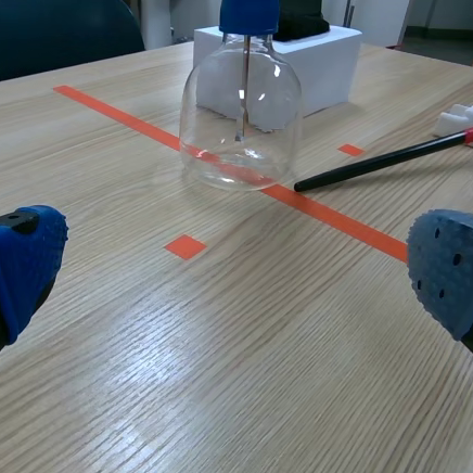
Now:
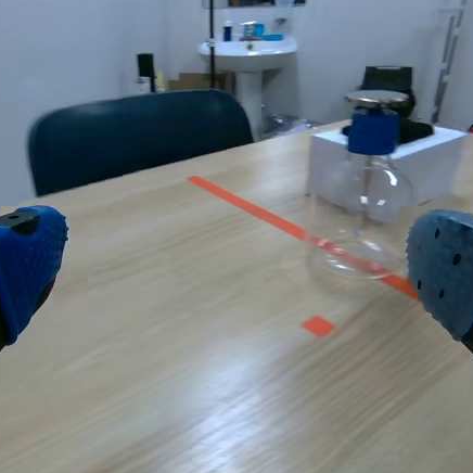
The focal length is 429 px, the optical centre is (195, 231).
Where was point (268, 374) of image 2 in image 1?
[115, 309]
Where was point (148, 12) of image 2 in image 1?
out of view
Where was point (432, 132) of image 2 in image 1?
[327, 30]
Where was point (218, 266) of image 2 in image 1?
[75, 184]
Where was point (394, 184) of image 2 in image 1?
[277, 76]
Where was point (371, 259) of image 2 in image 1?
[253, 169]
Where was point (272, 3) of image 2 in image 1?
out of view
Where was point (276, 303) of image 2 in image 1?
[138, 223]
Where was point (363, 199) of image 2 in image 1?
[242, 93]
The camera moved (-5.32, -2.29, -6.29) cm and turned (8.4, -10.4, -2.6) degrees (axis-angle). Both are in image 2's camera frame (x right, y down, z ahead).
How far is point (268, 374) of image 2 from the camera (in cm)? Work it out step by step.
In image 1: (115, 309)
Lens distortion: small
Without the rotation = (115, 309) rotated by (-8.4, 10.4, 2.6) degrees = (187, 372)
Disparity in x = 187 − 268 = -81 px
Pixels from centre = 187 − 195 = -8 px
Depth = (focal length × move right − pixels from centre × move ahead) / disparity = (429 × (-5.32) − (-8) × (-6.29)) / (-81) = (-2282.28 − 50.32) / (-81) = -2332.6 / (-81) = 28.8 cm
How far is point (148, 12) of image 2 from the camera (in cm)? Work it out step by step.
In image 1: out of view, so can't triangulate
Depth ≈ 211.1 cm
